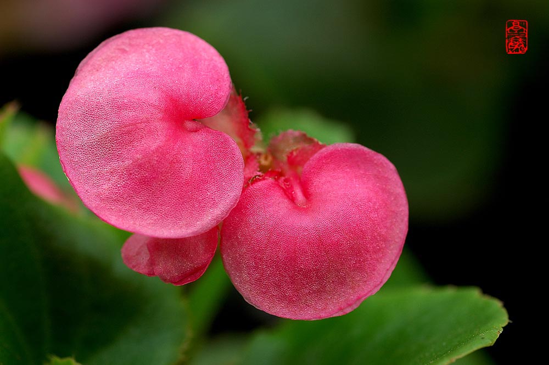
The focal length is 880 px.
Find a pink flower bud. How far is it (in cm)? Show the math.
Position in the image: (151, 135)
Edges: (128, 31), (173, 237)
Size in pixels = √((173 − 128)² + (237 − 31)²) = 211 px
Real size ≈ 1.2 cm
Depth = focal length × real size ÷ size in pixels = 880 × 1.2 ÷ 211 = 5.0 cm
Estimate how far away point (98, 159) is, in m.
0.049
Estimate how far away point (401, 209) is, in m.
0.052
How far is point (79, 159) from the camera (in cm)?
4.9
